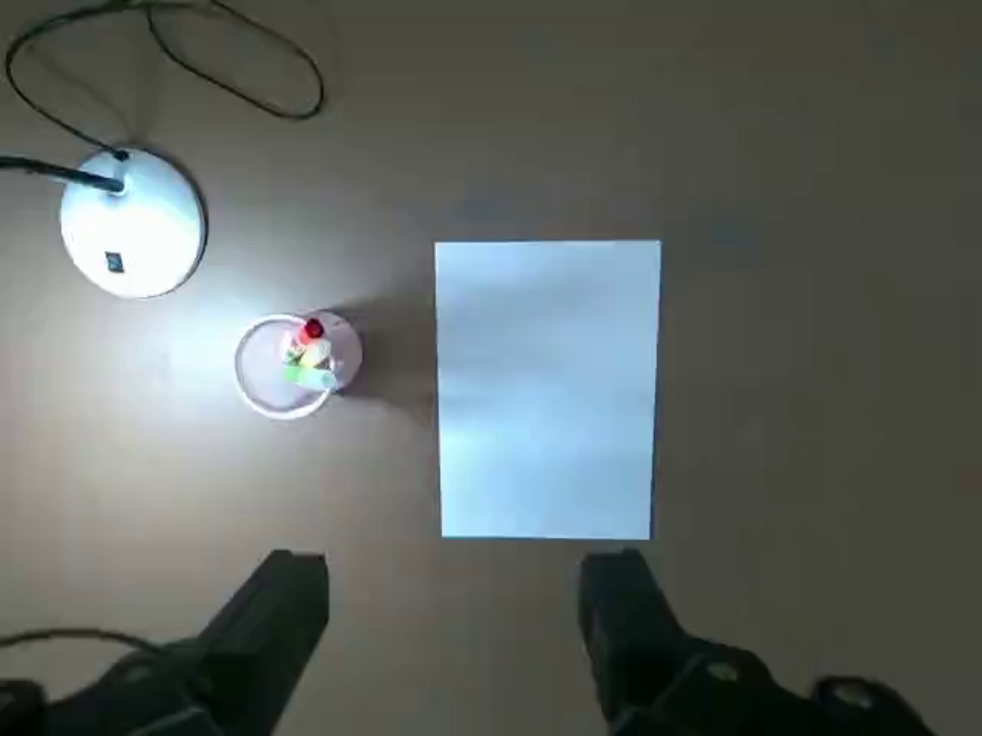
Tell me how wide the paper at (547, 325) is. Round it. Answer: roughly 21 cm
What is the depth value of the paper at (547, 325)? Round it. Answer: roughly 57 cm
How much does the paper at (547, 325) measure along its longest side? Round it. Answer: roughly 29 cm
